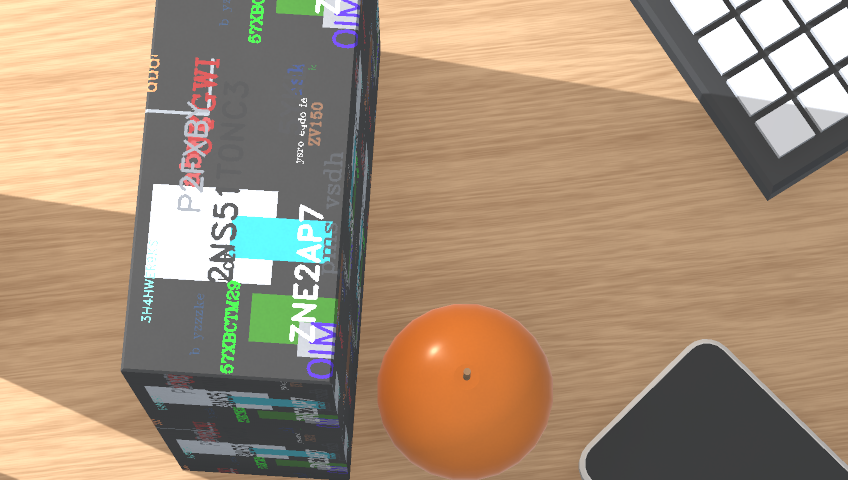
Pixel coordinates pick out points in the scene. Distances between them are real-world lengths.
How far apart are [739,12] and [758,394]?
0.145m

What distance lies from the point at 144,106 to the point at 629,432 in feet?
0.723

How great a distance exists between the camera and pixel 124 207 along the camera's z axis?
3.026 ft

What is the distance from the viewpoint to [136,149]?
92.8cm

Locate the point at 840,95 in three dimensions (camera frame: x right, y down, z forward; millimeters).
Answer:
(155, -54, 916)

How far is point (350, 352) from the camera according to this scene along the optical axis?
83.0 centimetres

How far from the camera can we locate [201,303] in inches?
28.07

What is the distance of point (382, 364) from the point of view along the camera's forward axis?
87.3 centimetres

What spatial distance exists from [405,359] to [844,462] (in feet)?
0.551

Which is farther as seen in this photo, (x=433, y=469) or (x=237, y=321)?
(x=433, y=469)

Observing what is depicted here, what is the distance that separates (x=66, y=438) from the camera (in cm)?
90.1

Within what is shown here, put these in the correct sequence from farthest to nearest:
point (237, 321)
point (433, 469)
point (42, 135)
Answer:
point (42, 135) → point (433, 469) → point (237, 321)

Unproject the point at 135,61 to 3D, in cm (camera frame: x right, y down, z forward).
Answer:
(-11.0, -6.8, 93.6)

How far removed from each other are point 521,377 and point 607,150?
4.57 inches

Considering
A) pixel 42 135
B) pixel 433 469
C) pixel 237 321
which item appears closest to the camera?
pixel 237 321

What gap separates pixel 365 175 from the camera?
33.99 inches

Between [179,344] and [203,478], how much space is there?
0.197 m

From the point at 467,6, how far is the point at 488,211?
81 mm

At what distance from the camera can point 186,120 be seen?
0.726m

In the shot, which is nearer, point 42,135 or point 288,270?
point 288,270

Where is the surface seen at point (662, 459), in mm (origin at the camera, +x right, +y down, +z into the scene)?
(87, 80, 892)

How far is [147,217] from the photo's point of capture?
71.9 cm

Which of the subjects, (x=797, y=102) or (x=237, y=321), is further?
(x=797, y=102)
